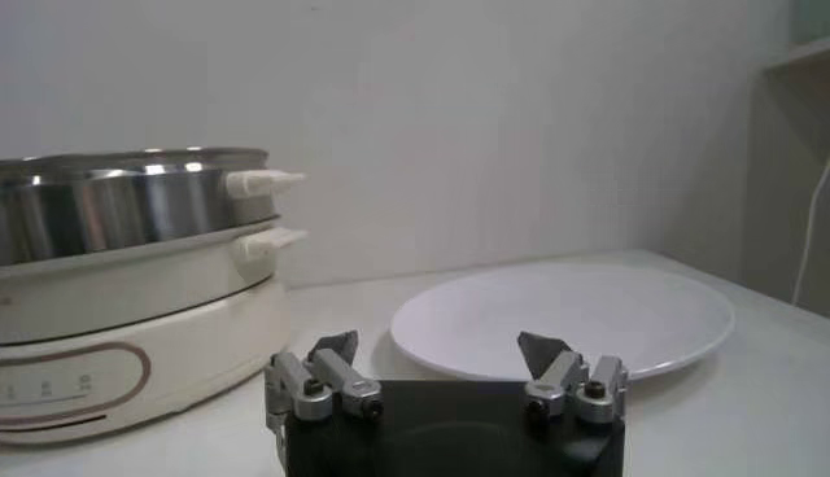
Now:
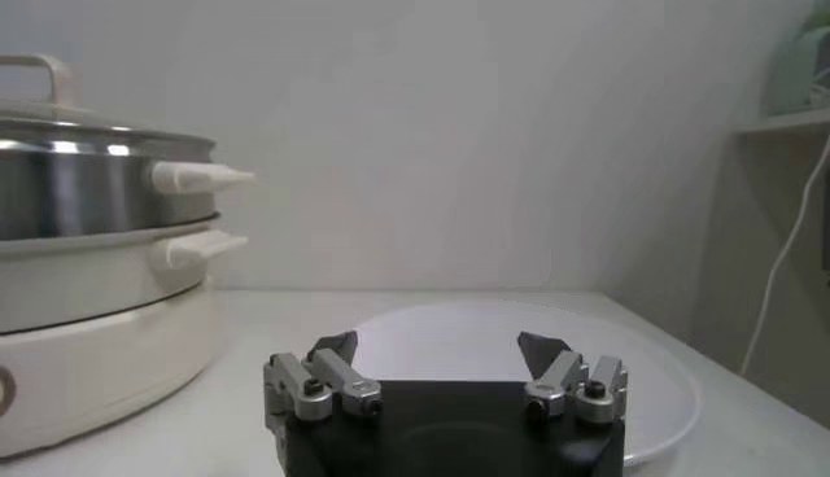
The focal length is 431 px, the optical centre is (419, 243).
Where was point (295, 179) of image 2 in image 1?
[337, 178]
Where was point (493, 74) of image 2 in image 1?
[507, 52]
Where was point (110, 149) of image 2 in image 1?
[188, 167]
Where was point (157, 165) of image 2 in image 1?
[229, 174]
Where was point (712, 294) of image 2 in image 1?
[759, 235]
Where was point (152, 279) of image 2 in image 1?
[236, 271]
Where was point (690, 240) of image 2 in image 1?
[728, 184]
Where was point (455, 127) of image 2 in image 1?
[478, 108]
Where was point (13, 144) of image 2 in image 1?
[118, 172]
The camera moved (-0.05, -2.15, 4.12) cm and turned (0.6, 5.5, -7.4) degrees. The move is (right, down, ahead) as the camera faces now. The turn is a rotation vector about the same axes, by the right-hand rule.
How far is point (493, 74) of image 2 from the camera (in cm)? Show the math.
Same point in image 1: (507, 52)
Lens distortion: small
Corrected for the turn = (507, 52) rotated by (-0.6, -5.5, 7.4) degrees = (487, 71)
Disparity in x = 487 − 493 = -6 px, too small to triangulate
Estimated depth ≈ 59.9 cm
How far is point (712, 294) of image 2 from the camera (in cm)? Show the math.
Same point in image 1: (759, 235)
Lens distortion: small
Corrected for the turn = (759, 235) rotated by (-0.6, -5.5, 7.4) degrees = (695, 278)
Disparity in x = 695 − 712 = -17 px
Pixels from centre = 695 − 419 = 276 px
Depth = (focal length × move right − pixels from centre × move ahead) / disparity = (431 × (-0.05) − 276 × 4.12) / (-17) = (-21.55 − 1137.12) / (-17) = -1158.67 / (-17) = 68.2 cm
